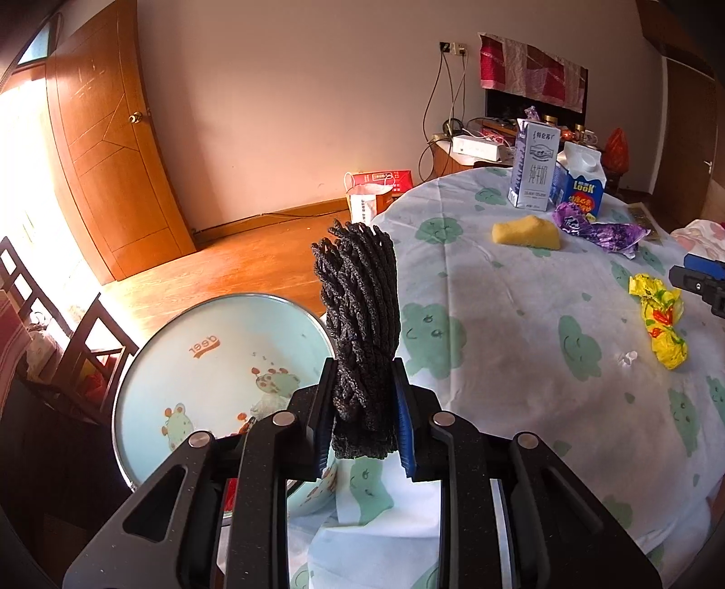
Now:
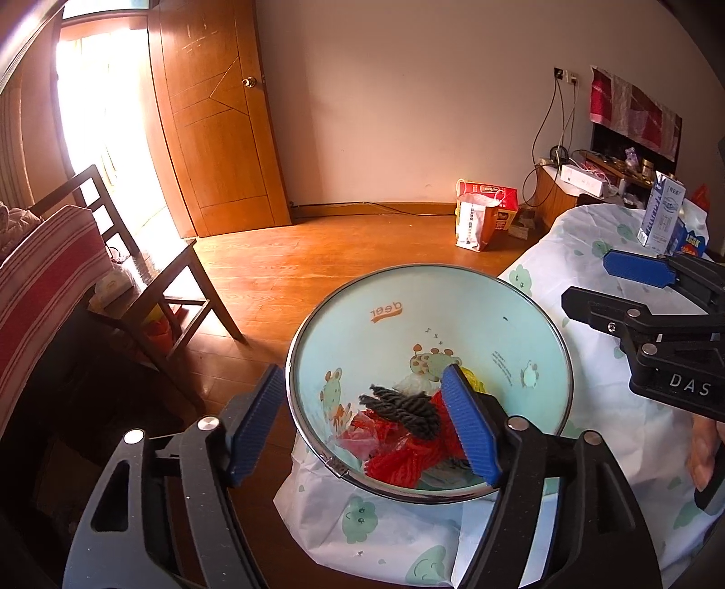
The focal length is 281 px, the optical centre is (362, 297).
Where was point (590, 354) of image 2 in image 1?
hidden
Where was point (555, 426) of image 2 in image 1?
hidden
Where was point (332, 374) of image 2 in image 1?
[173, 410]
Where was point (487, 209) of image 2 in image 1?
[378, 197]
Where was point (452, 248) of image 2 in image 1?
hidden
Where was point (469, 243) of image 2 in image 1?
hidden
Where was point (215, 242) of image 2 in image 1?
[131, 284]
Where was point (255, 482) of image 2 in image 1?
hidden
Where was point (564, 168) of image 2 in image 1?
[456, 139]
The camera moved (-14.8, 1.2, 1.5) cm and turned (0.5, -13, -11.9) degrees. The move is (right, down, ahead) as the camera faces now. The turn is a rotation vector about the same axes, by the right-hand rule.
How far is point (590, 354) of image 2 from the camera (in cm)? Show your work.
Match in image 1: hidden, so can't triangulate
Estimated depth ~ 17.6 cm
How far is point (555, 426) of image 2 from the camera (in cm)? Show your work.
Match in image 1: hidden, so can't triangulate
Estimated depth ~ 13.9 cm
